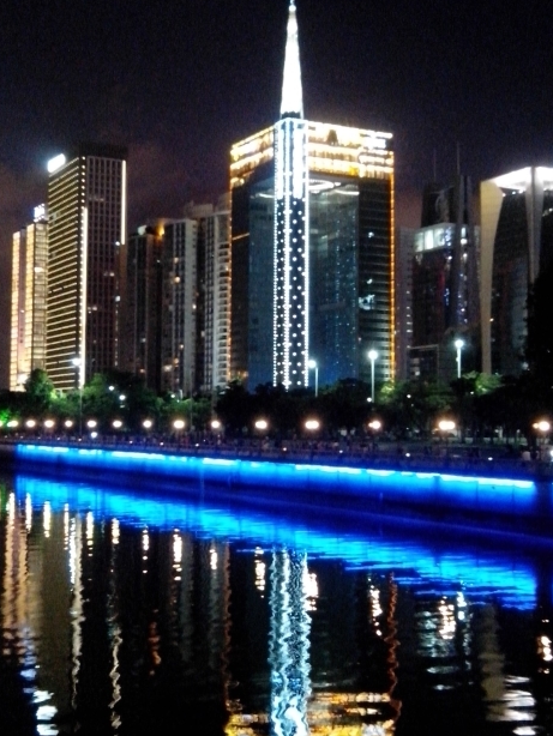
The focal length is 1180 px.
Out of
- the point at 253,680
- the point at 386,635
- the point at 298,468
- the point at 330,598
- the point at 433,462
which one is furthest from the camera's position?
the point at 298,468

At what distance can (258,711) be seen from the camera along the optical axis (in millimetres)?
22270

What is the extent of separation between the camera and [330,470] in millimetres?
68591

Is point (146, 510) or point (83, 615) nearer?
point (83, 615)

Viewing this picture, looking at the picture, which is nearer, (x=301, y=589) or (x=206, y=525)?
(x=301, y=589)

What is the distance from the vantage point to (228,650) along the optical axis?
28835 mm

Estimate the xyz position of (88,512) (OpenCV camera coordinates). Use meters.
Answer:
(-11.32, 8.69, 71.71)

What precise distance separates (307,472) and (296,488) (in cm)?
190

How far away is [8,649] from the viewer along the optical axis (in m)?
28.9

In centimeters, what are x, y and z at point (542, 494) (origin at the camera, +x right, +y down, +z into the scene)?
(1153, 548, 5092)

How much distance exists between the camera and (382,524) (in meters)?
60.9

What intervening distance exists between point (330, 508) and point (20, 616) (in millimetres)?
34887

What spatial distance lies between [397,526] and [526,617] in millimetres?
27135

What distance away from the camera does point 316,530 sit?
2343 inches

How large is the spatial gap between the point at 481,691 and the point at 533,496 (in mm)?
28362

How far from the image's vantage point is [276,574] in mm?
42872

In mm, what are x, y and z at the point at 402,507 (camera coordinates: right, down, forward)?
(6555, 7264, 61371)

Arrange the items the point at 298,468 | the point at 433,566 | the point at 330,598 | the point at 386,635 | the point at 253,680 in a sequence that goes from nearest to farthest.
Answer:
the point at 253,680, the point at 386,635, the point at 330,598, the point at 433,566, the point at 298,468

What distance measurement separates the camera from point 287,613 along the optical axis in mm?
34306

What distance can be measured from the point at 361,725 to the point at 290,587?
18253mm

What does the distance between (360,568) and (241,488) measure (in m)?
35.7

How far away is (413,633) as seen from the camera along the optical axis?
100.0ft

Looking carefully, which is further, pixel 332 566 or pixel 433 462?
pixel 433 462
